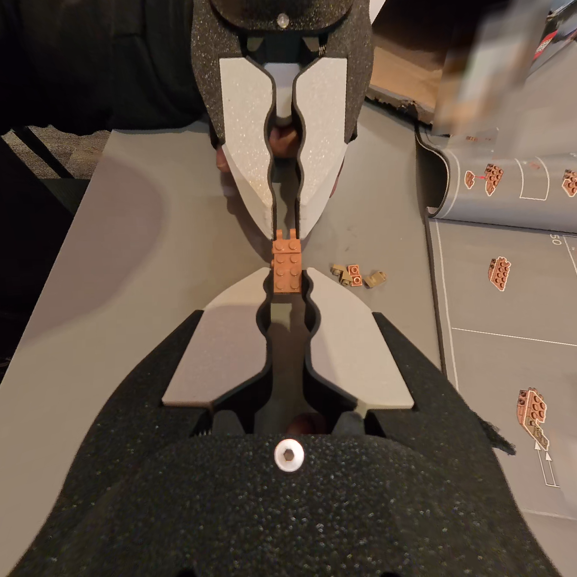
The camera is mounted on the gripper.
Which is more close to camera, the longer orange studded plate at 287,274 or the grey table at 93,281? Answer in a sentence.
Between the longer orange studded plate at 287,274 and the grey table at 93,281, the lens is nearest to the longer orange studded plate.
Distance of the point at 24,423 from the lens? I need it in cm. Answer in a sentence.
The point at 24,423 has a depth from the camera of 14.0cm.
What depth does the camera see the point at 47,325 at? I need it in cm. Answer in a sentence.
From the viewpoint of this photo, the point at 47,325 is 16.3cm away.
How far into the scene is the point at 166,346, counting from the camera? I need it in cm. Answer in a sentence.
The scene depth at the point at 166,346 is 7.9cm.
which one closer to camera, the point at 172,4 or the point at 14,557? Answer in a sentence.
In this photo, of the point at 172,4 and the point at 14,557, the one closer to the camera is the point at 14,557.
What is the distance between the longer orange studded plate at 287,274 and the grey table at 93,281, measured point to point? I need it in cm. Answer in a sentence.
The grey table at 93,281 lies at a distance from the longer orange studded plate at 287,274 of about 14.7cm.
